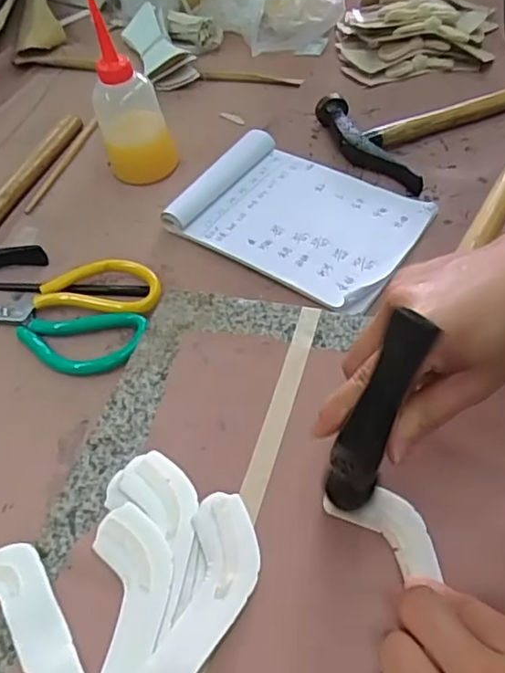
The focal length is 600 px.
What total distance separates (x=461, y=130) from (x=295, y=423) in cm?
37.5

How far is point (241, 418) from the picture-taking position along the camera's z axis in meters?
0.396

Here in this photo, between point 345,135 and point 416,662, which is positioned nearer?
point 416,662

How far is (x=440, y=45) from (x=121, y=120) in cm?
36.6

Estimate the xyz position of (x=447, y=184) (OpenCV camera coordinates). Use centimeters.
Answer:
(18.1, -14.2, 52.9)

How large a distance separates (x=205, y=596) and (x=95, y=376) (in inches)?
7.56

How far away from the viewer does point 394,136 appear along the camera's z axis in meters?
0.566

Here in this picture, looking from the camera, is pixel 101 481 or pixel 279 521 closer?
pixel 279 521

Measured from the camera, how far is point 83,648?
325mm

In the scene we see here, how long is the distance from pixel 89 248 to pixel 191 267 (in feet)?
0.339

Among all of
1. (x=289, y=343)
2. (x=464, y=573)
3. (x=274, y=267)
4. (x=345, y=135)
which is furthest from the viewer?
(x=345, y=135)

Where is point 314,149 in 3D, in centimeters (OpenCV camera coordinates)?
(6.4, -19.3, 59.6)

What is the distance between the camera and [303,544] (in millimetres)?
336

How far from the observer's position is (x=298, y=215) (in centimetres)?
52.1

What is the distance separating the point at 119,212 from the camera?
1.896 ft

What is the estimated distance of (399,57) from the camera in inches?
25.33

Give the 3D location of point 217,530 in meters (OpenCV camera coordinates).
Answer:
(-0.018, 0.107, 0.348)

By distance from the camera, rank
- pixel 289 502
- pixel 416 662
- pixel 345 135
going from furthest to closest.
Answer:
pixel 345 135 → pixel 289 502 → pixel 416 662

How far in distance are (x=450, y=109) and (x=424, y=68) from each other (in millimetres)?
103

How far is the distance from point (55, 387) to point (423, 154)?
0.393m

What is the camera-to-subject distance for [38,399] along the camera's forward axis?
0.455 metres

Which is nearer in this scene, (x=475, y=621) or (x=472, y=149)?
(x=475, y=621)

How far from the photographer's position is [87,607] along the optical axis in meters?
0.336
